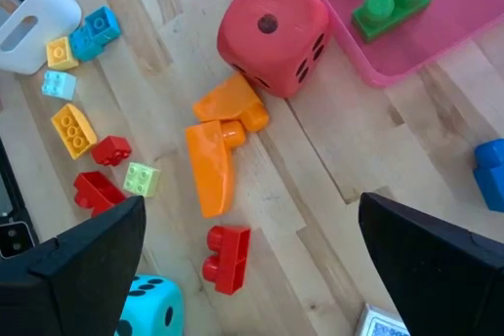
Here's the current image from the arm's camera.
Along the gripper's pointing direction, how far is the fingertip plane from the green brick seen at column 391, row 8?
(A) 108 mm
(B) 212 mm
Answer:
B
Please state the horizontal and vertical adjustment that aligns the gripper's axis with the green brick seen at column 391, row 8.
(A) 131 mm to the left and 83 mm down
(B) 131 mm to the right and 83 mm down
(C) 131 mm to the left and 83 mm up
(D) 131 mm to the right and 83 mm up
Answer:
D
